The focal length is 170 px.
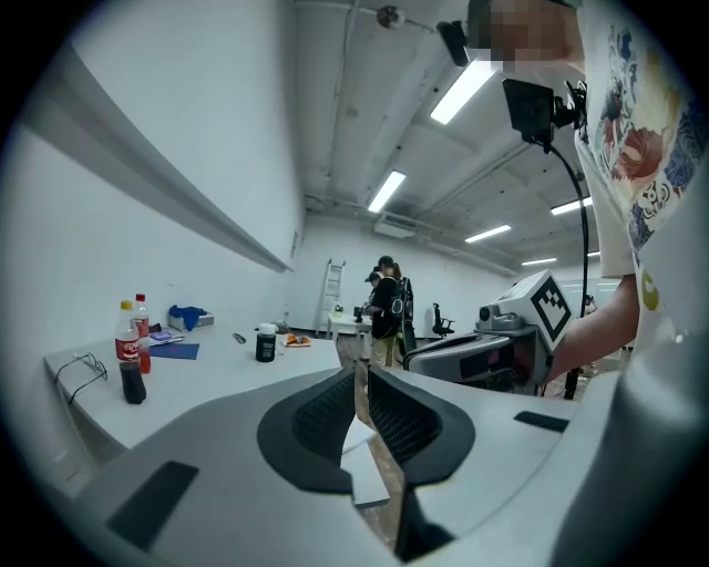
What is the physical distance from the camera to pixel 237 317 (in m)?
1.58

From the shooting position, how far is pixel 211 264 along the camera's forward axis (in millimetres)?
1054

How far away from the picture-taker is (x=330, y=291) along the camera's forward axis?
402.8 cm

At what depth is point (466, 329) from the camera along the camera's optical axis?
4564 millimetres

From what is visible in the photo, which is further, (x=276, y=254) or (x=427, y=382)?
(x=276, y=254)

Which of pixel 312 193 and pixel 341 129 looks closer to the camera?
pixel 341 129

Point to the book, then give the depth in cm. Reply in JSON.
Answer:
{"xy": [358, 435], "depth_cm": 32.3}

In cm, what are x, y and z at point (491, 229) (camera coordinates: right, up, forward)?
(286.4, 118.2, 307.4)

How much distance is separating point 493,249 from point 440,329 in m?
3.09

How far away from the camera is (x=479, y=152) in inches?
75.03

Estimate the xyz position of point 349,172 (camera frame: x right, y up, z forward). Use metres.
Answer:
(-0.214, 2.066, 2.787)

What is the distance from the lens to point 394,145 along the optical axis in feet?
6.92

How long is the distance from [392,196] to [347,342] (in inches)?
135.36

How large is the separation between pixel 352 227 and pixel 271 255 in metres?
2.54

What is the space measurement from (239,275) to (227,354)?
49.54 inches

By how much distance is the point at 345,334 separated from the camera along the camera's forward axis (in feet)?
13.85

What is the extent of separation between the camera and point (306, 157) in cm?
233.4

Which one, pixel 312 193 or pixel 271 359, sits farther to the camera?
pixel 312 193
